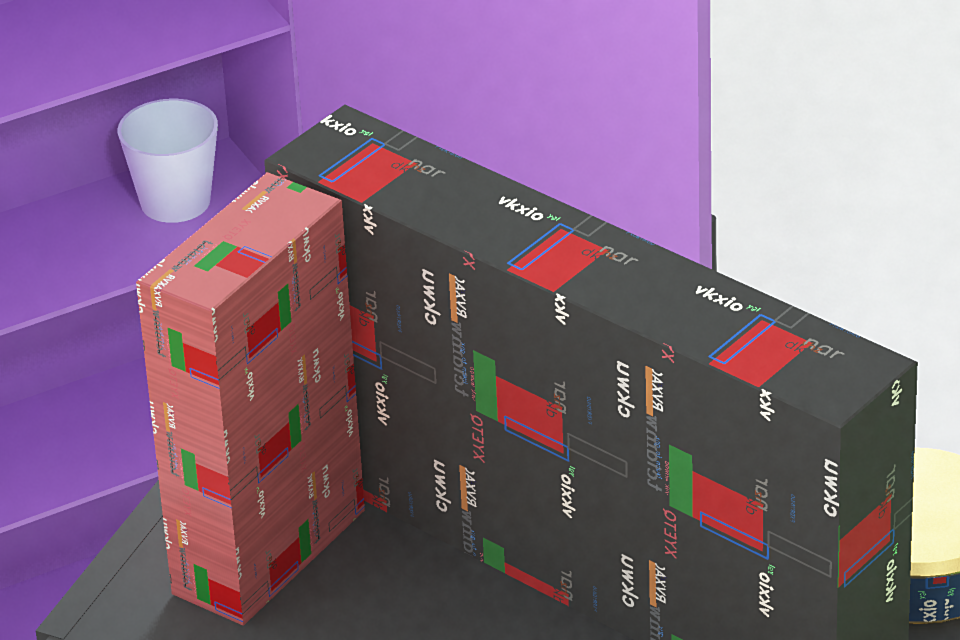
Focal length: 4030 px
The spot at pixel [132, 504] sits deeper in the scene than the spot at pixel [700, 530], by 2.0 m.
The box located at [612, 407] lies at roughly 1.7 m from the camera.
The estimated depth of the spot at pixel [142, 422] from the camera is 3.5 m.
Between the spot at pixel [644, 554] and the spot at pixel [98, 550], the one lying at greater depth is the spot at pixel [98, 550].
